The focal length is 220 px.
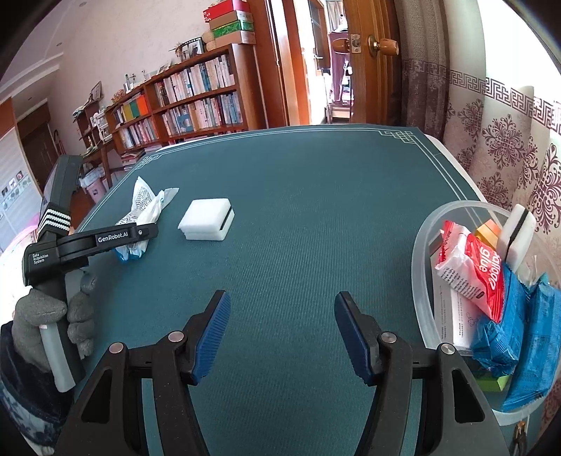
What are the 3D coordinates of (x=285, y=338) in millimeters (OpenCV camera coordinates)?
(3, 76, 149)

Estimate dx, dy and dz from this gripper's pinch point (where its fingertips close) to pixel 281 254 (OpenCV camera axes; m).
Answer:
(-0.001, -0.020, 0.078)

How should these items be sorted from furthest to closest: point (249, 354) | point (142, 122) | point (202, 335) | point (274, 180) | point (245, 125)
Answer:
point (142, 122) > point (245, 125) > point (274, 180) > point (249, 354) > point (202, 335)

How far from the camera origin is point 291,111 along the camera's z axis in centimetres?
127.9

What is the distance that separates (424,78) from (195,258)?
2.867 feet

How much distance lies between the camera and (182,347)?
0.226 ft

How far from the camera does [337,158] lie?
32.3 cm

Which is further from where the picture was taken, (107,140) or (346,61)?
(346,61)

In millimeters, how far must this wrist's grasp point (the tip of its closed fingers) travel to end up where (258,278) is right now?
66

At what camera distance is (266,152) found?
1.232 feet

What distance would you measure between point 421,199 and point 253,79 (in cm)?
125.4

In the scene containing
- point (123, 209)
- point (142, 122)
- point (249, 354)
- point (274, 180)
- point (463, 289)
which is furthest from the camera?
point (142, 122)

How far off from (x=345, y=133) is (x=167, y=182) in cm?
37.0

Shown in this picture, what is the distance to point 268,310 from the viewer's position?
0.168 metres

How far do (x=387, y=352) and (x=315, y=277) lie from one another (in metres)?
0.118

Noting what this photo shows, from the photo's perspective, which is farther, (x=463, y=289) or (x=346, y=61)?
(x=346, y=61)

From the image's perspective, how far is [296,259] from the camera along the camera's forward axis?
0.201 m

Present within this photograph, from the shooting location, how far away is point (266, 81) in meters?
1.076

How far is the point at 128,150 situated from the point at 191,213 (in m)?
2.154

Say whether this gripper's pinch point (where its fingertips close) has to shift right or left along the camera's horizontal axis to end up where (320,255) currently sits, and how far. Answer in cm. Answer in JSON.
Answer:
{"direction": "right", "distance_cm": 3.6}

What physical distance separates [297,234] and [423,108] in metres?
0.761

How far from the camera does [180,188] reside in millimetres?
340

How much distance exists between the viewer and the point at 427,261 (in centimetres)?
14.0

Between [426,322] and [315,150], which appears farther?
[315,150]

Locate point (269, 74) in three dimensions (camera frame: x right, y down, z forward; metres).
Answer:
(-0.075, -0.993, 1.040)

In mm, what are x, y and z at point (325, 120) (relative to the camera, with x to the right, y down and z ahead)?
(654, -1748, 2834)

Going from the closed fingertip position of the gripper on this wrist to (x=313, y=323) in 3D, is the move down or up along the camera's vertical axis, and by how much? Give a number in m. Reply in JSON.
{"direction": "down", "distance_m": 0.029}
